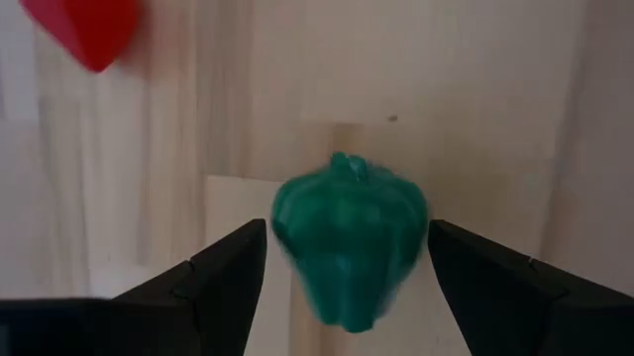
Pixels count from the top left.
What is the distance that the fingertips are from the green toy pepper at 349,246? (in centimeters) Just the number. 1.9
